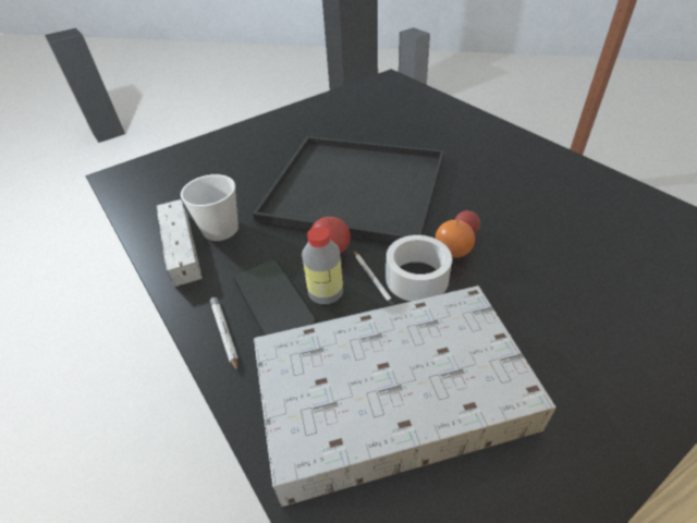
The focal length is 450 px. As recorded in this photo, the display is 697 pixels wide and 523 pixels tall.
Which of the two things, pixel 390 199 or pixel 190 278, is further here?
pixel 390 199

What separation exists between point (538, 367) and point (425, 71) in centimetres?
205.7

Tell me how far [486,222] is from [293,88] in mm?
2199

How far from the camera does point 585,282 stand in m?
0.692

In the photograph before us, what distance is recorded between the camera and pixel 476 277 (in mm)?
712

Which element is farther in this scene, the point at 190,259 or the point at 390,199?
the point at 390,199

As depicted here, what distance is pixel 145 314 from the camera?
58.57 inches

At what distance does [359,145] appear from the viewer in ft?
3.260

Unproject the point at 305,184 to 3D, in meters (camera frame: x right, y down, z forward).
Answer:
(-0.087, -0.155, 0.913)

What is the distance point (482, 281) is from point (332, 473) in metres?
0.380

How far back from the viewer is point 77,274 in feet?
5.388

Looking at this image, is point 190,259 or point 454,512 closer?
point 454,512

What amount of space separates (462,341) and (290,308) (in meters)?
0.256

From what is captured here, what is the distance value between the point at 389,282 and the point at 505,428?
0.896ft

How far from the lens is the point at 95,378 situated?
132.0 cm

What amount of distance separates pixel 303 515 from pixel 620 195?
2.516 ft

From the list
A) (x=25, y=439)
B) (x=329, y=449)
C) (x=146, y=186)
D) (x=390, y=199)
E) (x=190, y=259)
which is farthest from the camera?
(x=25, y=439)

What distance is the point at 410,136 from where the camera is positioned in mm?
1035

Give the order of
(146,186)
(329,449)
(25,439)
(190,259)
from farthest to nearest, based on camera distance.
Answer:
1. (25,439)
2. (146,186)
3. (190,259)
4. (329,449)

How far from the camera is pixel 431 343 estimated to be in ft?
1.830

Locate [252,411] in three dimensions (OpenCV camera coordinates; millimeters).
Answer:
(-121, 188, 568)

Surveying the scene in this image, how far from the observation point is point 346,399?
20.08 inches

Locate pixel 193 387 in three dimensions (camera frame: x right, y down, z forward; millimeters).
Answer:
(-439, 356, 1283)
